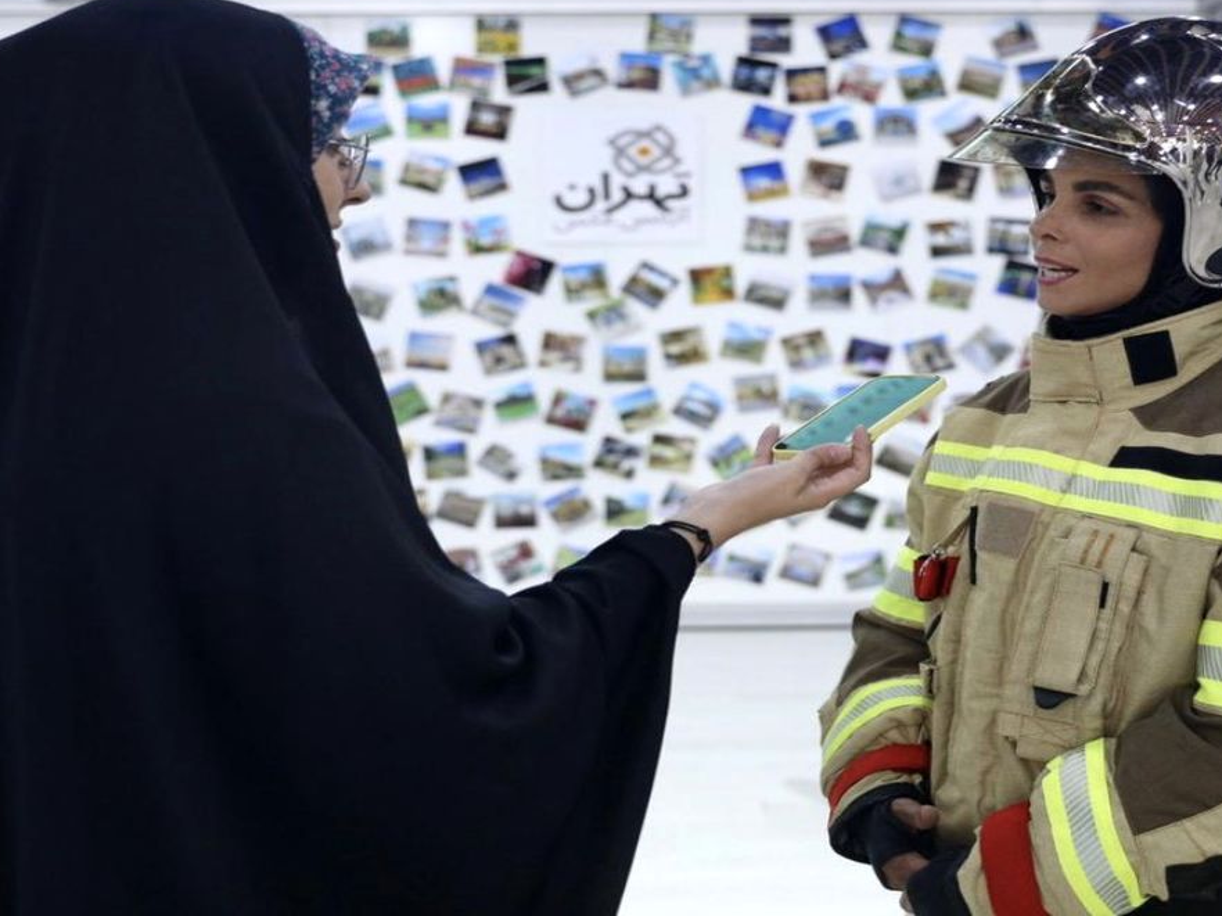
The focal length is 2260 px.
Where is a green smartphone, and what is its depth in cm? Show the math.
Pixel: (863, 410)
Opposite edges: (773, 451), (945, 377)
Span in pixels = √((945 - 773)² + (451 - 377)²) = 187 px
True span ≈ 16.1 cm
Distance = focal length × true span / span in pixels = 2260 × 16.1 / 187 = 194.6 cm
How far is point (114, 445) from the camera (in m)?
1.480
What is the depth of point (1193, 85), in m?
1.824
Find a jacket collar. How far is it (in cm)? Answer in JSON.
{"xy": [1136, 358], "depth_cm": 181.5}
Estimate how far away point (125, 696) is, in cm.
148.5
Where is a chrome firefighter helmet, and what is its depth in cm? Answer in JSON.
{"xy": [1189, 137], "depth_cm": 180.0}
